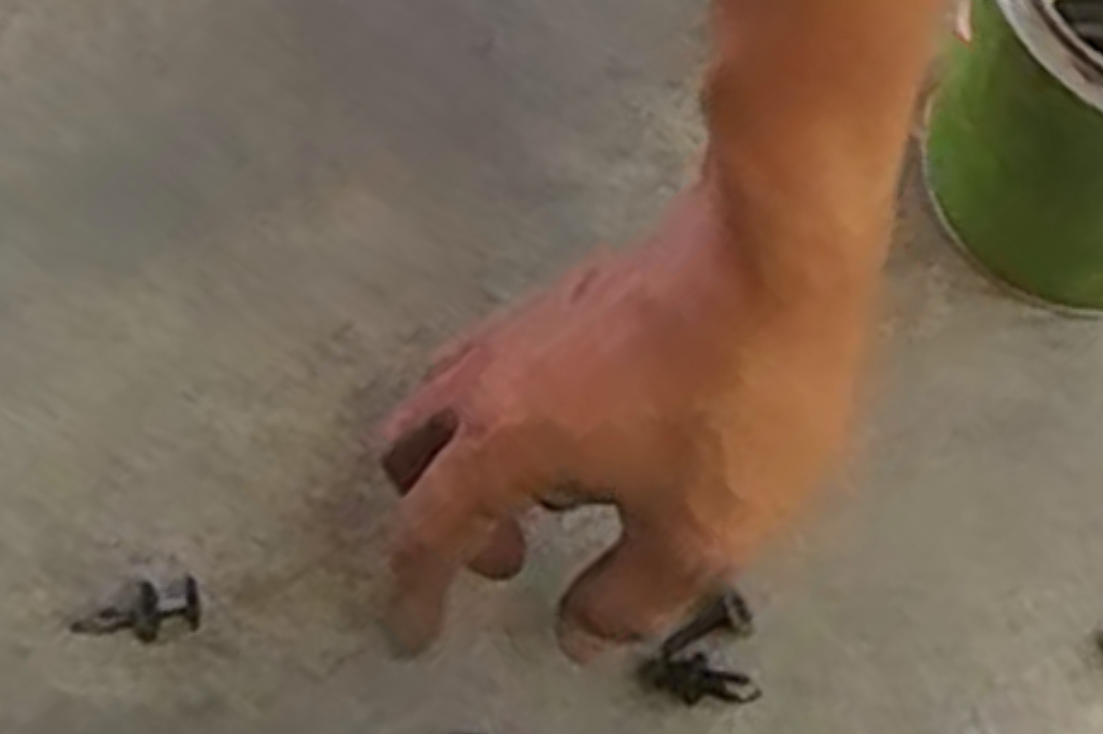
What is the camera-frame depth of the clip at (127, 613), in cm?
44.0
